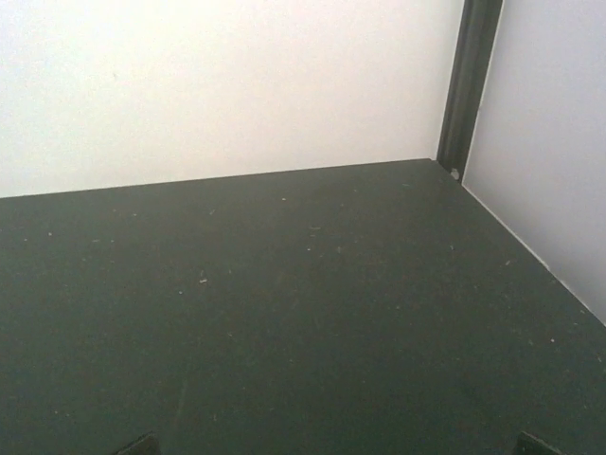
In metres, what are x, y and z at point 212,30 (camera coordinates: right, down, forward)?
(-0.090, -0.198, 0.419)

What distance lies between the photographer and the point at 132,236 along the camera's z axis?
375 millimetres

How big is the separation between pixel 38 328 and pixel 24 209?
0.600ft

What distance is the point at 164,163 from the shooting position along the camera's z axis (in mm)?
487

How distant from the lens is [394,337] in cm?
27.1

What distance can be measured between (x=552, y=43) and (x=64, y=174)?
521 millimetres

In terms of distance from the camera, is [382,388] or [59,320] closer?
[382,388]

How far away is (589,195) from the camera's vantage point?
343 mm

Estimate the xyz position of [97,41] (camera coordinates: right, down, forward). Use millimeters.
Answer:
(-198, -180, 407)

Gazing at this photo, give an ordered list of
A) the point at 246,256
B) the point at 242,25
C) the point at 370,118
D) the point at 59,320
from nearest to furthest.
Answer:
the point at 59,320, the point at 246,256, the point at 242,25, the point at 370,118

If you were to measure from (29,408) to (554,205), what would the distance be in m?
0.442

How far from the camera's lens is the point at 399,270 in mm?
329

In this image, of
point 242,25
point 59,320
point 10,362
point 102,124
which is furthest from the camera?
point 102,124

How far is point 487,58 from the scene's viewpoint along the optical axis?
452 mm

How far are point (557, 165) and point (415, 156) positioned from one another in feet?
0.640

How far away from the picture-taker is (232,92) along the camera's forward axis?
0.456m

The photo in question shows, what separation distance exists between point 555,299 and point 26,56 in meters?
0.515

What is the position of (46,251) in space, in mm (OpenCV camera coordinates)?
(-216, 20, 359)

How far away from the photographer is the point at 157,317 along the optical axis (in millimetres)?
293

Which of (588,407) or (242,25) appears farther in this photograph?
(242,25)

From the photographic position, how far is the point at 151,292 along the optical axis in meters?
0.314

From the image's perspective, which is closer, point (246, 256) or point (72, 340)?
point (72, 340)

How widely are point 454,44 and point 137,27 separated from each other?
13.62 inches
